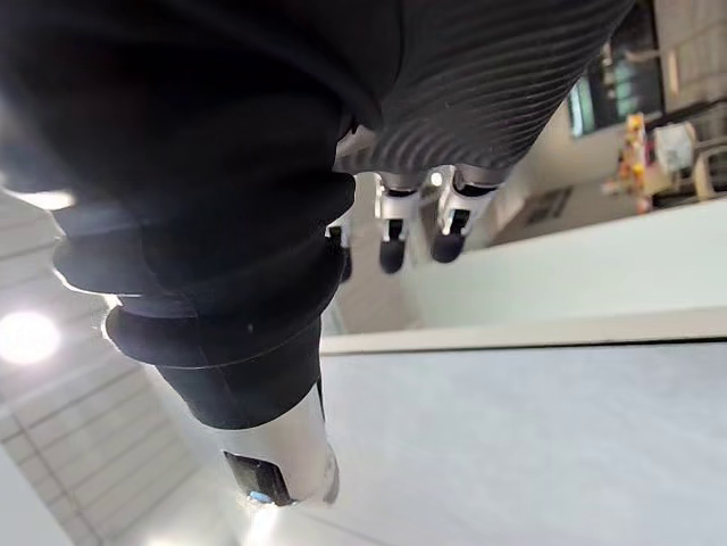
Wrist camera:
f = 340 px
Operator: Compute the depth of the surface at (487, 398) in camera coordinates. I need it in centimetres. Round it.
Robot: The camera is 68 centimetres from the surface at (487, 398).
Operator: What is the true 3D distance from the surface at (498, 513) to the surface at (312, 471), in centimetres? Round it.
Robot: About 79 centimetres apart.
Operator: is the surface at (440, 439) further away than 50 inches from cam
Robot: No
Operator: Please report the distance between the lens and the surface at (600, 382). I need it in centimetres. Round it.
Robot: The camera is 57 centimetres from the surface at (600, 382).
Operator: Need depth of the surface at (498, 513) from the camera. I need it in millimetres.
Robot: Estimated at 701 millimetres.
